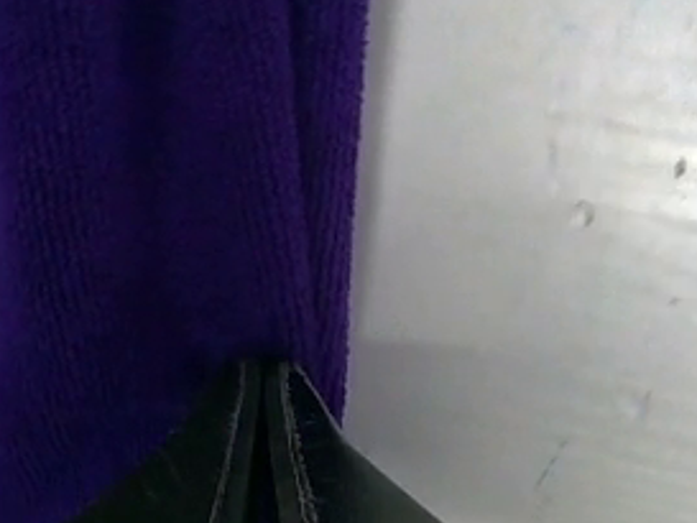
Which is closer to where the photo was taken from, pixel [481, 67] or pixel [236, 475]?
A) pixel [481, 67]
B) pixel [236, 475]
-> B)
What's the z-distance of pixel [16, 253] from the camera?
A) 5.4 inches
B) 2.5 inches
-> A)
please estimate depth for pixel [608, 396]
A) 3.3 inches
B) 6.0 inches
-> B)
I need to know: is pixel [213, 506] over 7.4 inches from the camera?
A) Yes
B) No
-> B)
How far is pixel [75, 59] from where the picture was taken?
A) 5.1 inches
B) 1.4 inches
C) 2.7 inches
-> A)
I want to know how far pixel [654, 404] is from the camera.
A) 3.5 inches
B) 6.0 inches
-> B)
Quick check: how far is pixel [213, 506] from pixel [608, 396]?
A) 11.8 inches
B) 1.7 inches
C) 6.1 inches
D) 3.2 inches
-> D)
